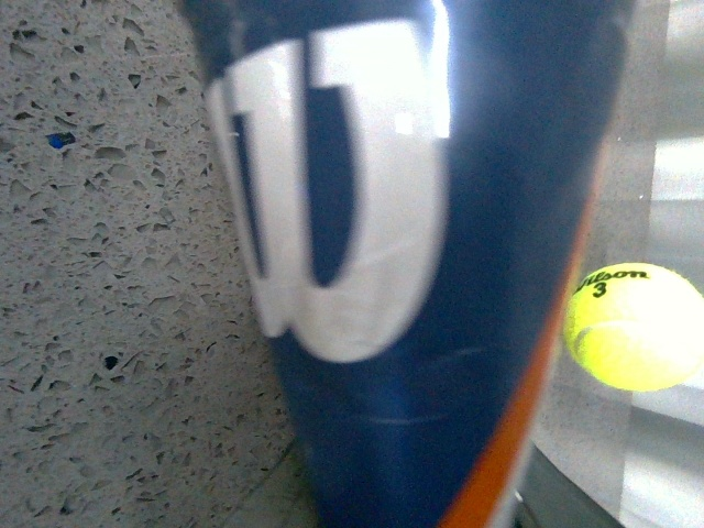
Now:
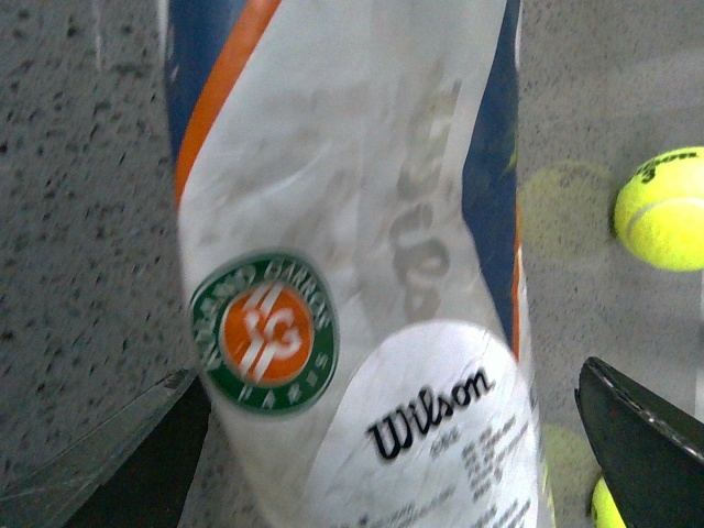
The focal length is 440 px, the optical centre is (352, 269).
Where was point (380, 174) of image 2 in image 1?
moved
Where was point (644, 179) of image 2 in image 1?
[595, 293]
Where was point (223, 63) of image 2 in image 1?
moved
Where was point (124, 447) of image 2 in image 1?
on the gripper
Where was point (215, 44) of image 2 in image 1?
moved
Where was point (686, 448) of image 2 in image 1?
on the gripper
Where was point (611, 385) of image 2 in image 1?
on the gripper
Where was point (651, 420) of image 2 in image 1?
on the gripper
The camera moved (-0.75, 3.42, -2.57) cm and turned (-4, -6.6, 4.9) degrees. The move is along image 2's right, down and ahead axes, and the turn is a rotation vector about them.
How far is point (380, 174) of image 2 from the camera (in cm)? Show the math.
In image 1: it moved, so can't triangulate
Depth ≈ 7.9 cm
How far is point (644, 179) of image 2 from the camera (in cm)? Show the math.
In image 1: (595, 293)
Lens distortion: small
Corrected for the turn = (595, 293) rotated by (4, 6.6, -4.9) degrees = (666, 238)
Parallax in y = 238 − 179 = 59 px
Pixels from centre = 238 − 269 = -31 px
Depth = (focal length × move down − pixels from centre × move ahead) / parallax = (440 × 3.42 − (-31) × (-2.57)) / 59 = (1504.8 − 79.67) / 59 = 1425.13 / 59 = 24.2 cm
